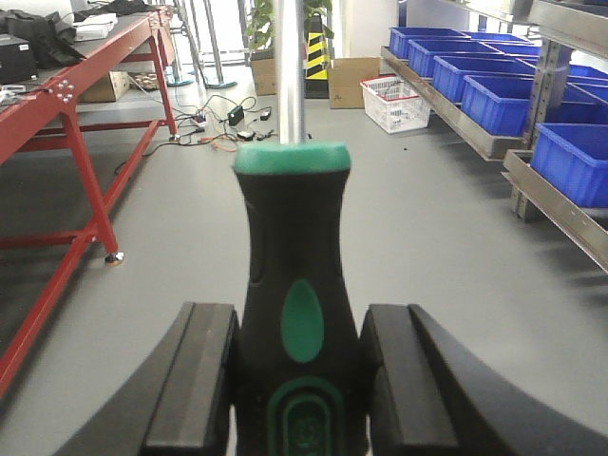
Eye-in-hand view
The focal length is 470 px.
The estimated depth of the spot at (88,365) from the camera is 5.1 feet.
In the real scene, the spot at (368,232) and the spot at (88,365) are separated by 3.9 feet, point to point.
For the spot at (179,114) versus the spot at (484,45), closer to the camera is the spot at (484,45).
